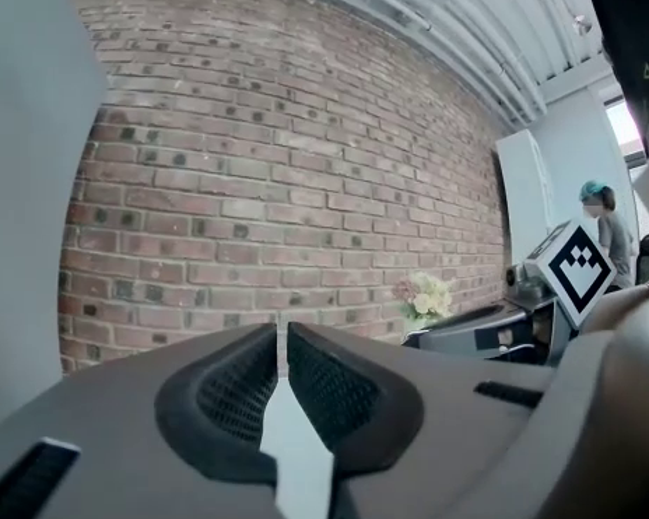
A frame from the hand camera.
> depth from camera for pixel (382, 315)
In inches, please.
Pixel (382, 315) sits about 31 inches away.
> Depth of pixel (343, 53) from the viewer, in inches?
27 inches.
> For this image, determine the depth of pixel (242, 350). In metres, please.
It's 0.08 metres away.
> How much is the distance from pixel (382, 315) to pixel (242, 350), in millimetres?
Straight line: 757 millimetres.
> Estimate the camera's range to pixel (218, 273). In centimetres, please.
Close to 50 centimetres.
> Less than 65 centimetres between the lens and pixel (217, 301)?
yes
